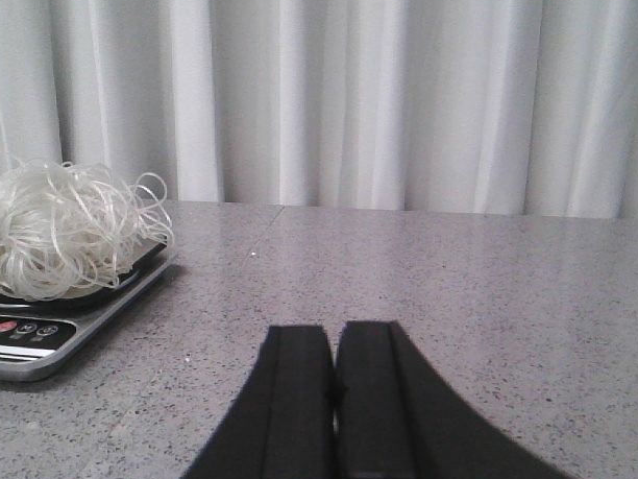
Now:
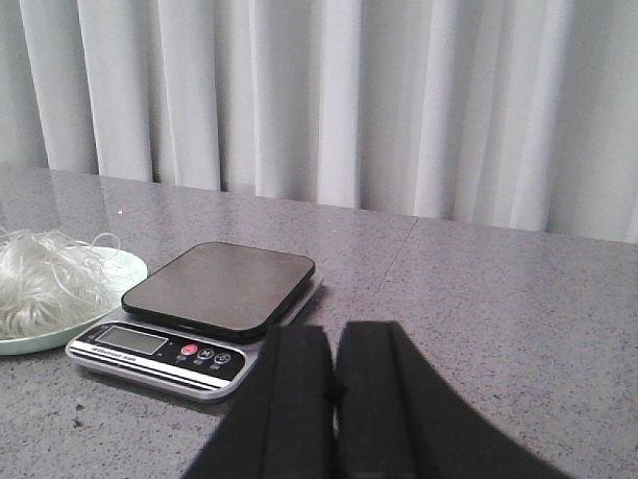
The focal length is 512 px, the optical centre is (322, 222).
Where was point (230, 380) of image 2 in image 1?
[56, 349]
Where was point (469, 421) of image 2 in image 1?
on the gripper
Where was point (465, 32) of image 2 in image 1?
[311, 21]
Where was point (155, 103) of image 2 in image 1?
out of view
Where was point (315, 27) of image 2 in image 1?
[162, 17]
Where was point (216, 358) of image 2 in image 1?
[39, 331]
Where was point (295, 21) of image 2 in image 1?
[140, 10]
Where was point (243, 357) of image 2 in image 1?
[74, 327]
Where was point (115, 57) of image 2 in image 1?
out of view
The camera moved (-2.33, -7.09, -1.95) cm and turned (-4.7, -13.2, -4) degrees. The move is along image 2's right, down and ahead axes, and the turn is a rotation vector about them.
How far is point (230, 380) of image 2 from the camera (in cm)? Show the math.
In image 1: (56, 349)
Lens distortion: small
Without the rotation = (56, 349) rotated by (4.7, 13.2, 4) degrees = (189, 283)
Shift in y = 283 - 380 = -97 px
Pixels from centre = 283 - 222 = 61 px
Depth = (focal length · move down - pixels from centre · move ahead) / shift = (512 · (-7.09) - 61 · (-1.95)) / (-97) = (-3630.08 - (-118.95)) / (-97) = -3511.13 / (-97) = 36.2 cm
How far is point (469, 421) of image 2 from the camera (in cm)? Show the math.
In image 1: it moves with the camera, so can't triangulate
Estimated depth ≈ 7.4 cm
